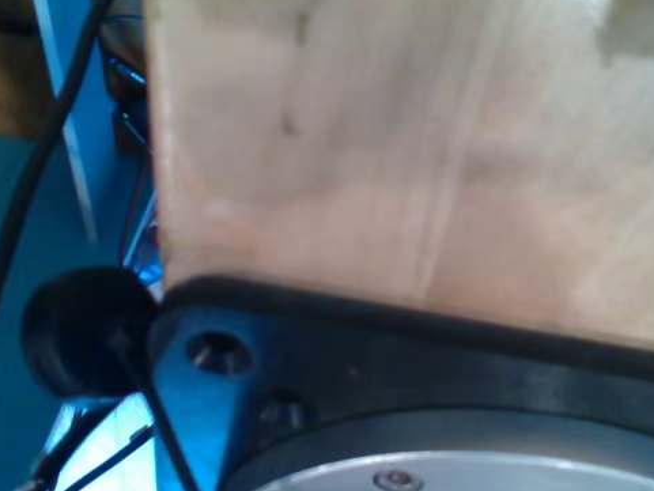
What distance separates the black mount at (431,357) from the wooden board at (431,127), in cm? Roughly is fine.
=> approx. 4 centimetres
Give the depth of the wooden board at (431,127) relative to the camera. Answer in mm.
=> approx. 103 millimetres
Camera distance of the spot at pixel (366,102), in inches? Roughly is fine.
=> approx. 4 inches
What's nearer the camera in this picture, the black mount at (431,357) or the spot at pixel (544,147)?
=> the spot at pixel (544,147)
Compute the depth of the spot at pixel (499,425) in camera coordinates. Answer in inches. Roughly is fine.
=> approx. 5 inches
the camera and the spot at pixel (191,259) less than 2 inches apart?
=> no
